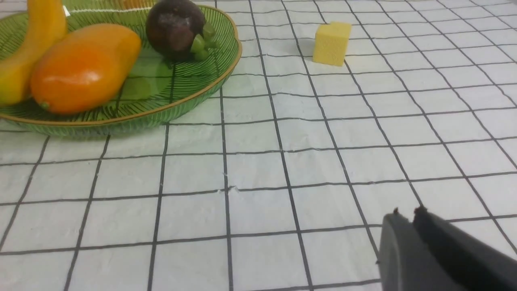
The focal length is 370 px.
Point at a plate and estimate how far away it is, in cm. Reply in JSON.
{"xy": [166, 88], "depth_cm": 36.2}
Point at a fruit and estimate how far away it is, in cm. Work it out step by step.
Pixel: (83, 68)
Edges: (64, 39), (111, 98)
Span in the image = √((111 - 64)² + (98 - 39)²) = 75 px
Real span ≈ 6.3 cm
Depth = focal length · real span / span in the image = 370 · 6.3 / 75 = 31.1 cm
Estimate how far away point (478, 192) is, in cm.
28.0
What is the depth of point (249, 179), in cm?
28.0
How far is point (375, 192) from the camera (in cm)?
27.5
